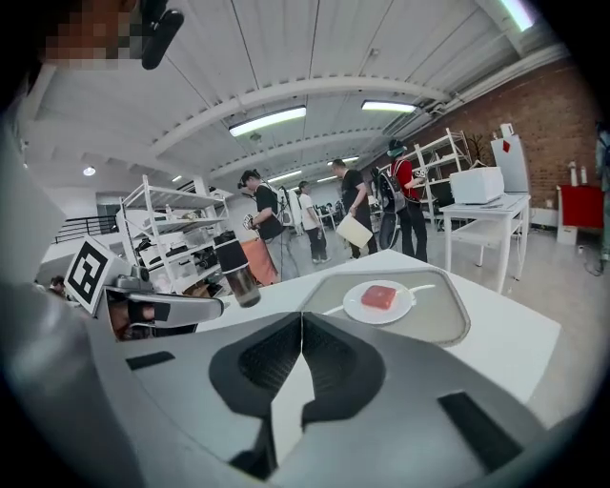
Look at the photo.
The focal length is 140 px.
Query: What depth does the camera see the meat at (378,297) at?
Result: 27.4 centimeters
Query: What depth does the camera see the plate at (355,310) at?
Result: 29.3 centimeters
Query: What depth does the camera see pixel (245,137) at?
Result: 246.7 centimeters
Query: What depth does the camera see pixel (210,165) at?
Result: 297.0 centimeters
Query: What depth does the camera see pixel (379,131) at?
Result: 328.8 centimeters
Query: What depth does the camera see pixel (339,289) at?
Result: 39.8 centimeters
